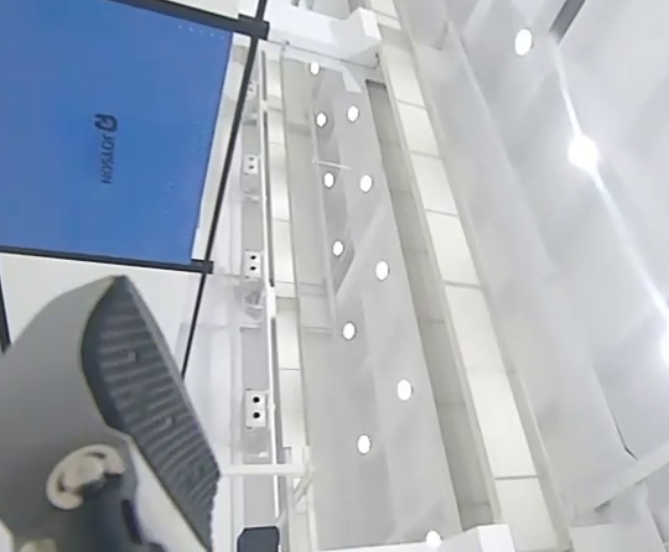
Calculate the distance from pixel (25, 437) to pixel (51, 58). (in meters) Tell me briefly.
Straight-line distance, pixel (25, 437) to pixel (51, 58): 2.75 m.
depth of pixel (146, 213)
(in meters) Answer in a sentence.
Looking through the camera, pixel (146, 213) is about 3.09 m away.
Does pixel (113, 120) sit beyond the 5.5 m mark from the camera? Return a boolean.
False
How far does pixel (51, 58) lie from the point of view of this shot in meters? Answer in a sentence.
Pixel (51, 58) lies at roughly 2.48 m from the camera.
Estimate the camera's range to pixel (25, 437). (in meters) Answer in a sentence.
The range from the camera to pixel (25, 437) is 0.09 m.
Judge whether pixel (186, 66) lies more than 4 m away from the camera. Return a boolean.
False
